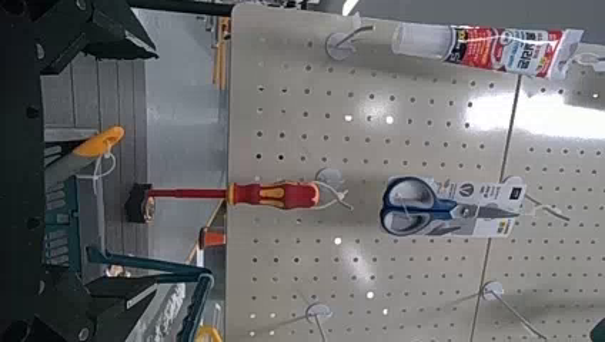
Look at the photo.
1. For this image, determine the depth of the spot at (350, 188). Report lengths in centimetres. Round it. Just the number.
43
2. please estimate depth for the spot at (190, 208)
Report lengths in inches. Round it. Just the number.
77
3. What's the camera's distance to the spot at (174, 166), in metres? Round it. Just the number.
1.64
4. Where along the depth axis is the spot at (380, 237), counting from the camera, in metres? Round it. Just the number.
0.45
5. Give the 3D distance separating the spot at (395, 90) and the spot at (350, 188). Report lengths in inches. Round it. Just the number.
6
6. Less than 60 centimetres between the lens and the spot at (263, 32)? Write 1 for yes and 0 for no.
1
